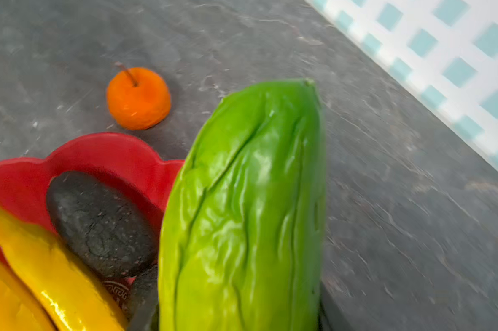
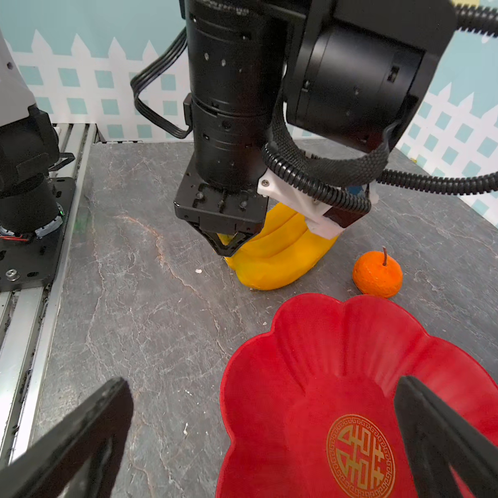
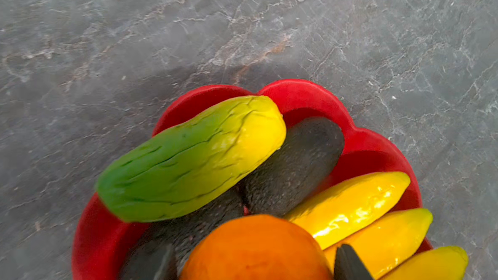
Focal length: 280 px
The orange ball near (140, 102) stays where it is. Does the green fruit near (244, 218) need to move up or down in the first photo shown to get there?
Up.

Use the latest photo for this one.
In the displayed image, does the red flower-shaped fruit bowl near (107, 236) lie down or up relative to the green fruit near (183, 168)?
Down.

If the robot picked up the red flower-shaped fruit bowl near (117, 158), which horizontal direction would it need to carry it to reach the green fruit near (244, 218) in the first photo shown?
Right.

